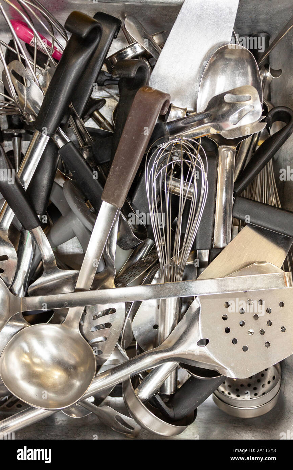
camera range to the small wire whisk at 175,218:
632 mm
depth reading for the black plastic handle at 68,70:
560 mm
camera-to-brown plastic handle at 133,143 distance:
544 mm
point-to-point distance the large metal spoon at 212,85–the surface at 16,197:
247 mm
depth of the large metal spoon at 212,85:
626 mm
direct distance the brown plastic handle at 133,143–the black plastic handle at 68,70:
100 mm
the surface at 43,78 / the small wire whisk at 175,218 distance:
209 mm
